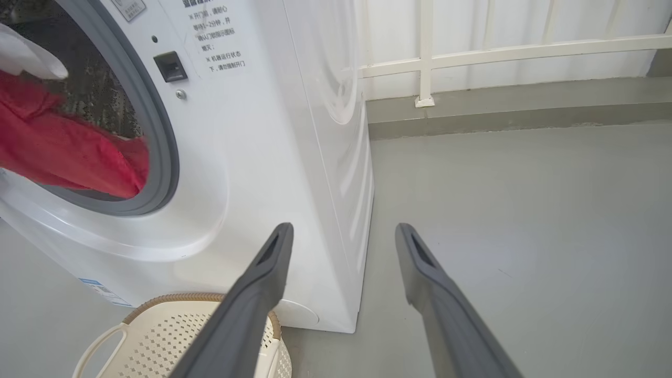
The estimated depth of the surface at (584, 190) from the camera is 64.0 cm.
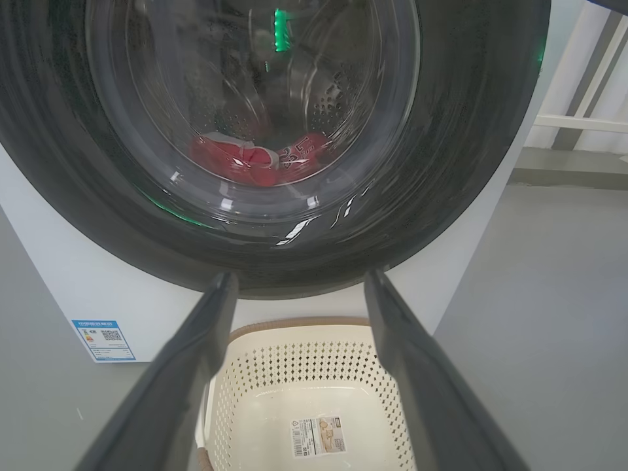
The estimated depth of the surface at (13, 243) from the camera is 65.3 cm.
